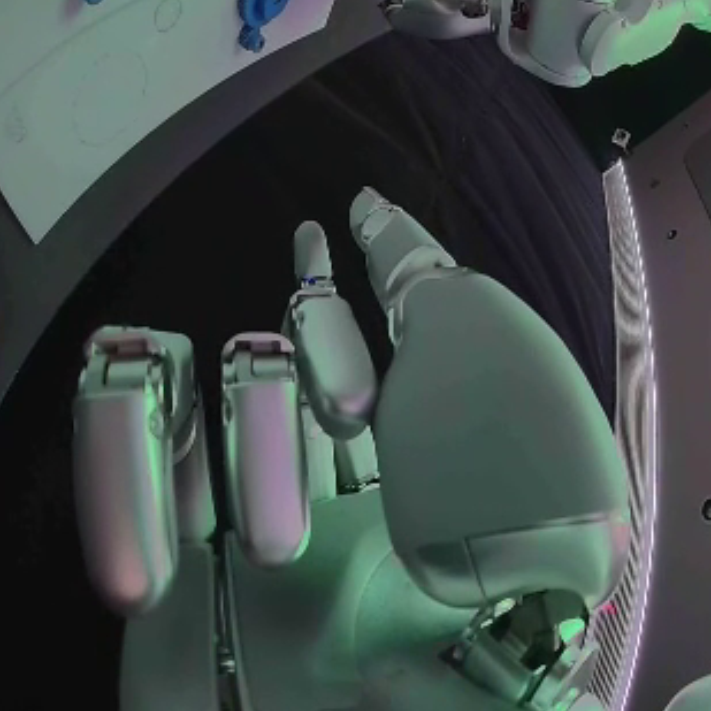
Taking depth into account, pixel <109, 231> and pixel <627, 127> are 320 centimetres apart.
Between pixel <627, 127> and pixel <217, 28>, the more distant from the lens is pixel <627, 127>.
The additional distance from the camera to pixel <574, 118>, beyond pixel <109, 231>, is 152 centimetres.
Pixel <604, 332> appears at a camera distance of 127 centimetres.
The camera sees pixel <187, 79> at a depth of 21 centimetres.
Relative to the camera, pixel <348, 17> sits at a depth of 38 centimetres.
